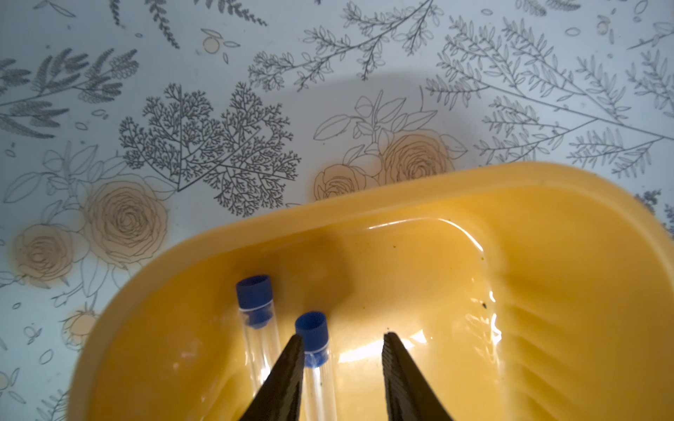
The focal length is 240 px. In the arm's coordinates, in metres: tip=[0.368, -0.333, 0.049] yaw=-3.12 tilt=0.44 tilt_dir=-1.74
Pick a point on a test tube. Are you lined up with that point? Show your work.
Test tube: at (253, 288)
Where the gripper would land: (336, 310)
Gap right in the picture ~ -0.039 m
Gap up in the picture ~ 0.016 m
Picture right, in the arm's axes = (cos(yaw), sin(yaw)) = (cos(-3.12), sin(-3.12)) = (-1.000, -0.022)
Picture up, in the arm's axes = (-sin(yaw), cos(yaw)) = (0.022, -1.000)
Move = gap right * picture right + gap up * picture up = -0.039 * (-1.000, -0.022) + 0.016 * (0.022, -1.000) = (0.039, -0.015) m
New position = tip + move = (0.368, -0.333) + (0.039, -0.015) = (0.407, -0.348) m
Distance to move = sqrt(0.039**2 + (-0.015)**2) = 0.042 m
Lined up (within 0.02 m)? 0.042 >= 0.02, so no
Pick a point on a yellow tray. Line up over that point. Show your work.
Yellow tray: at (511, 265)
Where the gripper would land: (336, 310)
Gap right in the picture ~ 0.084 m
Gap up in the picture ~ 0.024 m
Picture right, in the arm's axes = (cos(yaw), sin(yaw)) = (cos(-3.12), sin(-3.12)) = (-1.000, -0.022)
Picture up, in the arm's axes = (-sin(yaw), cos(yaw)) = (0.022, -1.000)
Move = gap right * picture right + gap up * picture up = 0.084 * (-1.000, -0.022) + 0.024 * (0.022, -1.000) = (-0.083, -0.026) m
New position = tip + move = (0.368, -0.333) + (-0.083, -0.026) = (0.285, -0.359) m
Distance to move = sqrt((-0.083)**2 + (-0.026)**2) = 0.087 m
Lined up before moving (within 0.02 m)? 0.087 >= 0.02, so no
